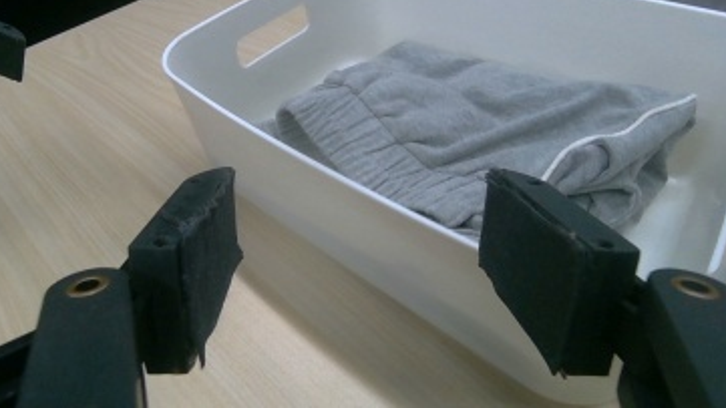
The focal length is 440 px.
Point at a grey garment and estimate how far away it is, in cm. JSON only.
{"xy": [425, 117], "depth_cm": 26.4}
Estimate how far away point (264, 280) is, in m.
0.245
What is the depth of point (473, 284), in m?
0.154
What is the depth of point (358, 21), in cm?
35.6
